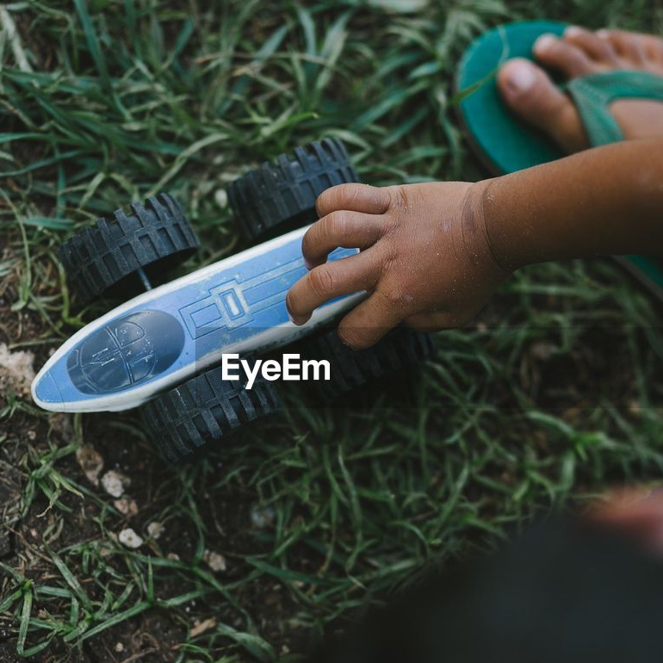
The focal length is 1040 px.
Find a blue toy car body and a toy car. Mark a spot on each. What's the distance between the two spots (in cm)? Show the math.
Blue toy car body: pixel (183, 330), depth ≈ 41.8 cm
Toy car: pixel (207, 311), depth ≈ 42.0 cm
Difference across the image ≈ 1.2 cm
Depth difference = 42.0 - 41.8 = 0.2 cm
Total distance = √(difference across the image² + depth difference²) = √(1.2² + 0.2²) = 1.2 cm
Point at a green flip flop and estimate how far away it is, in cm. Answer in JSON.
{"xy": [597, 124], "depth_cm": 48.4}
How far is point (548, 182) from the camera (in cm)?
37.8
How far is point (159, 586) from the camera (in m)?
0.447
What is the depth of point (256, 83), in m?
0.494
